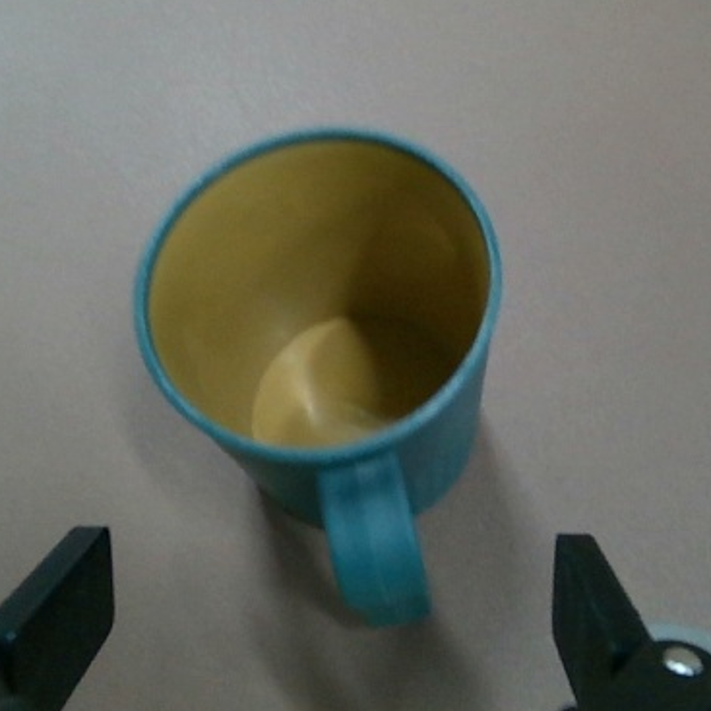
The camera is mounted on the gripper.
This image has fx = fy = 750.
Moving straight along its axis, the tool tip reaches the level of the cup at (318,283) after 8.0 centimetres.
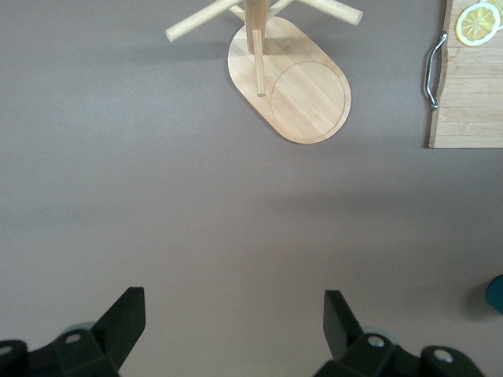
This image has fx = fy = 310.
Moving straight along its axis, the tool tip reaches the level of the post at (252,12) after 15.3 centimetres.
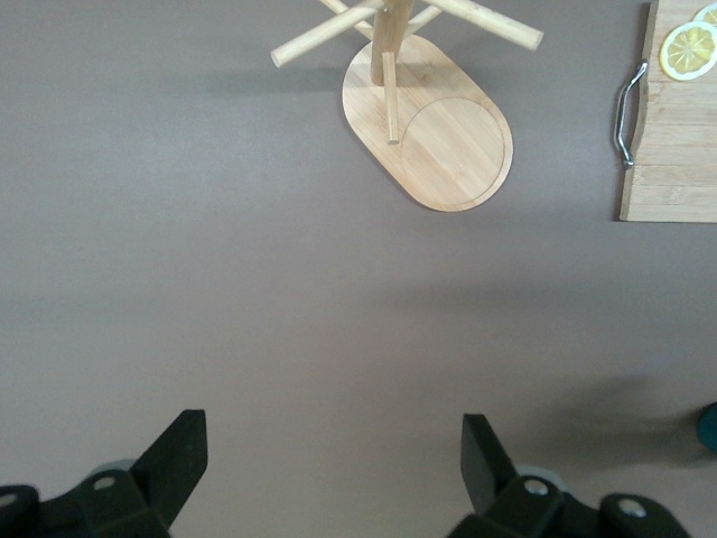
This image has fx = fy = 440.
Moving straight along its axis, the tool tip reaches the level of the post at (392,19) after 14.7 centimetres.
